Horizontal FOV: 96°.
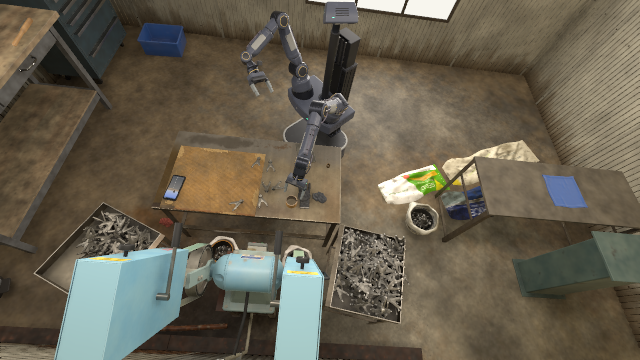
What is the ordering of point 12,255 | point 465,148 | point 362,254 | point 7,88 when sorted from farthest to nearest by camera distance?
point 465,148, point 12,255, point 7,88, point 362,254

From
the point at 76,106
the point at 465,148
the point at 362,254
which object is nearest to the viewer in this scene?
the point at 362,254

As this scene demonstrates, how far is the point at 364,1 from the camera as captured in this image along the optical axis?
9.597 ft

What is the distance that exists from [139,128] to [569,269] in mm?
3597

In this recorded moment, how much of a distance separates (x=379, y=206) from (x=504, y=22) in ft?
8.014

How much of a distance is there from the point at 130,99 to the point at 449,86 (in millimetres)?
3437

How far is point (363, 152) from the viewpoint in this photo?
2.798m

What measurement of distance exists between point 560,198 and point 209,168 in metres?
2.368

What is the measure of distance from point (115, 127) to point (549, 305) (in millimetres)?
3989

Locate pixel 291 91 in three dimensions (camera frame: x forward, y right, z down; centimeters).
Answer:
(212.1, -21.0, -65.3)

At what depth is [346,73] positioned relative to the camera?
1.930m

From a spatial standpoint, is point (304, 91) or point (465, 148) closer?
point (304, 91)

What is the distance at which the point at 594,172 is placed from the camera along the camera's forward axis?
2138 mm

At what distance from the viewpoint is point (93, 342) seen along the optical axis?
646mm

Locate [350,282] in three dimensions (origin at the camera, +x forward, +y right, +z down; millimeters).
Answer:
(1541, 163, 549)

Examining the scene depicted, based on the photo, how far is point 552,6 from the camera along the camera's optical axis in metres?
2.891

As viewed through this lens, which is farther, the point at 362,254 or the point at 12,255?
the point at 12,255

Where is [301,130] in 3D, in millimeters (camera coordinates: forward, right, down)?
(2528, -163, -435)

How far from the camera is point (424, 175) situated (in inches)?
107.46

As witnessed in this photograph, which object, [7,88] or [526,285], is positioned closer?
[7,88]

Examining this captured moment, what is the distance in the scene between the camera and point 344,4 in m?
1.501

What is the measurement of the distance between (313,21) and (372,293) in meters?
2.861

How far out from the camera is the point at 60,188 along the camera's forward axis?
2304mm
